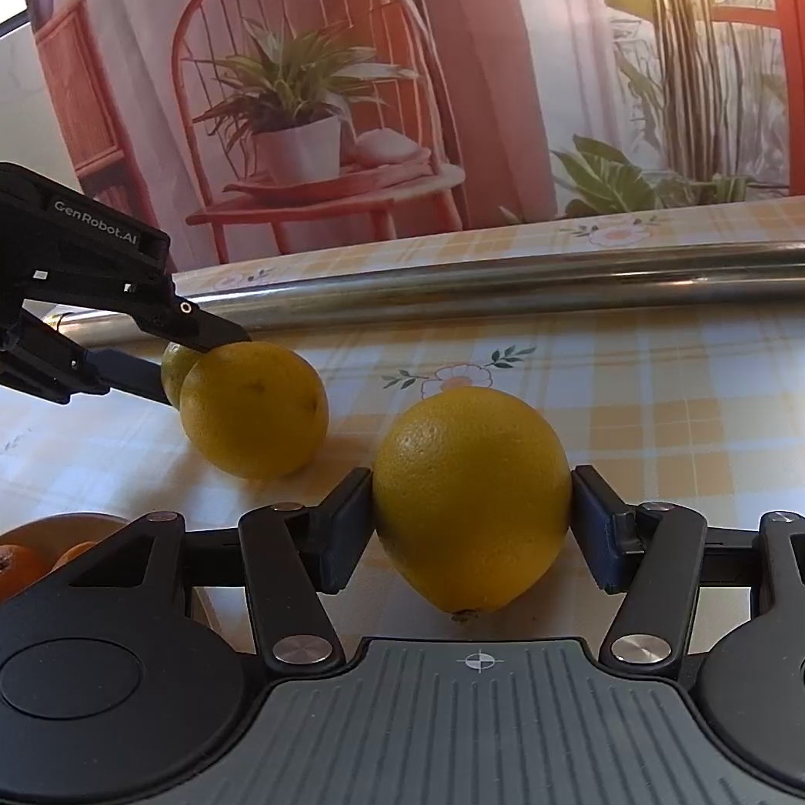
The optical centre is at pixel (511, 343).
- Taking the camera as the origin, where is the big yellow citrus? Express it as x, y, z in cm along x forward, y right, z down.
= 11.7, 0.0, 3.2
